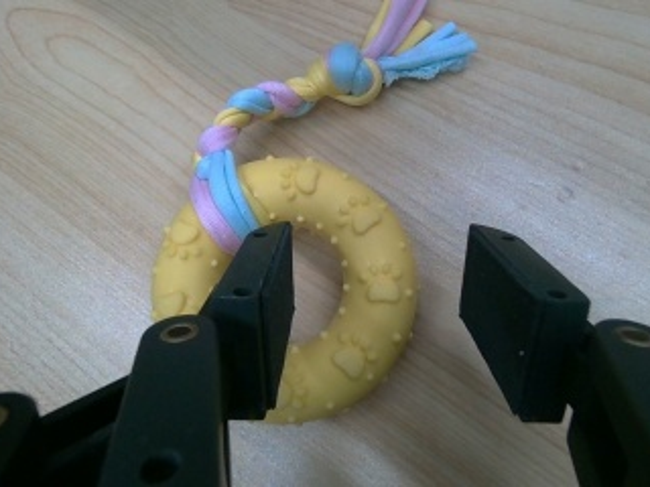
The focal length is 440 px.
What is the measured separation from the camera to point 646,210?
12.0cm

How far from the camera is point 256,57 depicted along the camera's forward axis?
0.483ft

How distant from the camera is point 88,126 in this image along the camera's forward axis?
0.150 metres

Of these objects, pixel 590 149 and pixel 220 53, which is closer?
pixel 590 149

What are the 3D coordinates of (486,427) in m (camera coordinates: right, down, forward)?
(0.043, 0.048, 0.114)

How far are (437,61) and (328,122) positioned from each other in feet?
0.125

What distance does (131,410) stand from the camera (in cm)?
5.3

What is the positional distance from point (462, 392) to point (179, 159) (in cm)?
11.0

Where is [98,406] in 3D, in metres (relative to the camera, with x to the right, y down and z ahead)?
(-0.032, 0.023, 0.064)

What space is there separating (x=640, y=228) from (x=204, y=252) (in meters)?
0.120

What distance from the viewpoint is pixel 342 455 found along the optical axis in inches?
4.62

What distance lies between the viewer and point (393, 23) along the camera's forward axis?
13.2 centimetres

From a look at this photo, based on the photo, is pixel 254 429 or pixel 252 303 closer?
pixel 252 303

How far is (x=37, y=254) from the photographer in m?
0.142

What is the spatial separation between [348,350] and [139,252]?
0.074m

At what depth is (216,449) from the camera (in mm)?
48

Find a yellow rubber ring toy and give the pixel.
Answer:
(380, 291)
